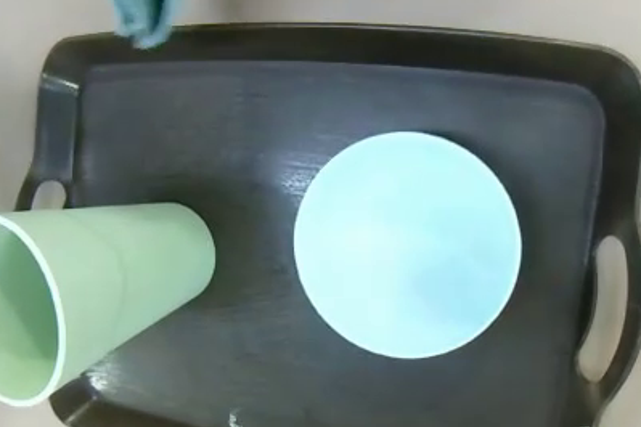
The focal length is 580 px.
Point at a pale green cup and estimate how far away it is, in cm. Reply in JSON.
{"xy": [124, 260], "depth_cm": 25.4}
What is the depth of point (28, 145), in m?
0.376
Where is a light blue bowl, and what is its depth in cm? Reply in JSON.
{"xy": [405, 233], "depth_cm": 28.8}
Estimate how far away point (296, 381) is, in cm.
37.4
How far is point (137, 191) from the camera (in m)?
0.364
